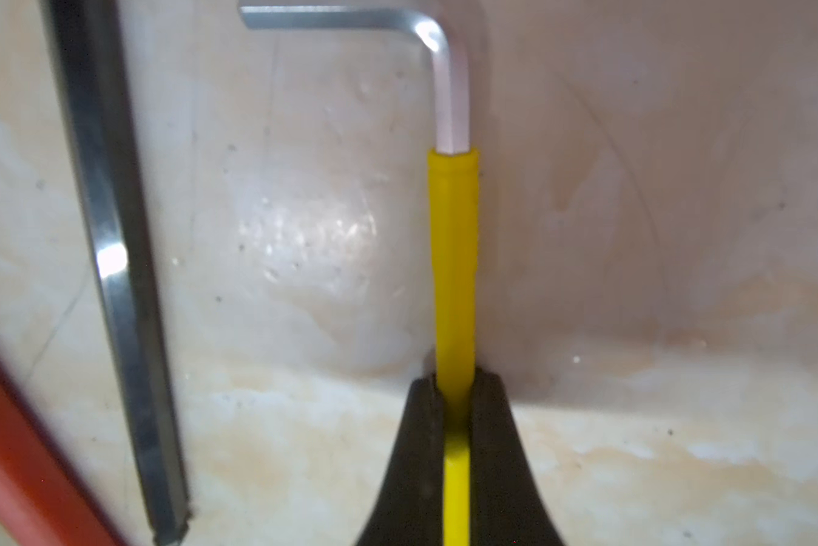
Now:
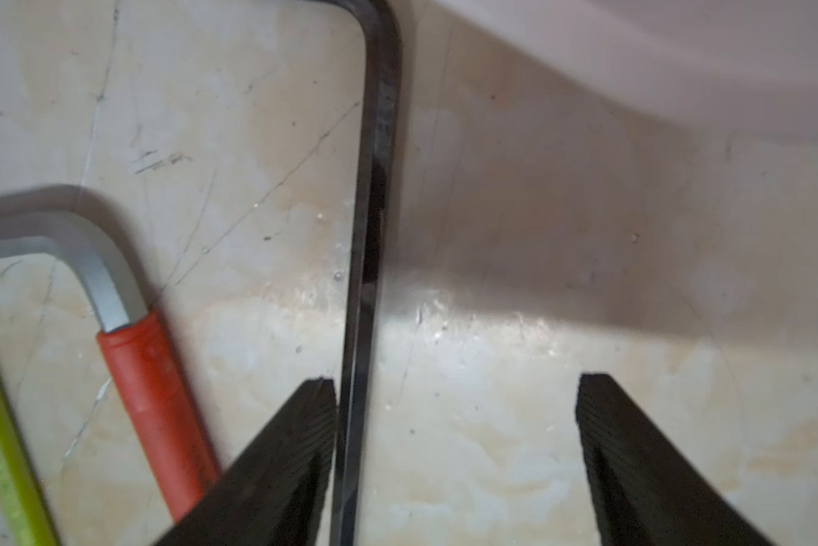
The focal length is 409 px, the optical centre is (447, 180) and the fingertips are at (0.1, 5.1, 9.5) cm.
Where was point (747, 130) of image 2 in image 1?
out of view
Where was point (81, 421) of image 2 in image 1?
out of view
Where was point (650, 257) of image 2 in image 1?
[520, 22]
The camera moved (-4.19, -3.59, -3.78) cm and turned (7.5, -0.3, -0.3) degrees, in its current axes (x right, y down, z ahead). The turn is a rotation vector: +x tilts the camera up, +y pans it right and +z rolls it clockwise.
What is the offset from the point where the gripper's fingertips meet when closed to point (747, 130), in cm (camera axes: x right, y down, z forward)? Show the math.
In image 1: out of view, so can't triangulate
Estimated depth ≈ 10.2 cm
Right of the camera = (x − centre x) × depth ÷ focal length = (747 − 447) × 10.2 ÷ 409 = 7.5 cm
Down from the camera = (y − centre y) × depth ÷ focal length = (130 − 180) × 10.2 ÷ 409 = -1.2 cm
From the fingertips = (right, down, depth) − fingertips = (7.5, -1.2, 10.2) − (0.1, 5.1, 9.5) = (7.4, -6.3, 0.7) cm
If I closed now, would that point be between the fingertips? no
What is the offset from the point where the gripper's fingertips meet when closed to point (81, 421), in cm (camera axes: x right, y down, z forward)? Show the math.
In image 1: out of view, so can't triangulate
Estimated depth ≈ 13.4 cm
Right of the camera ≈ -12.1 cm
Down from the camera ≈ 7.4 cm
From the fingertips = (right, down, depth) − fingertips = (-12.1, 7.4, 13.4) − (0.1, 5.1, 9.5) = (-12.2, 2.3, 3.9) cm
If I closed now, would that point be between the fingertips? no
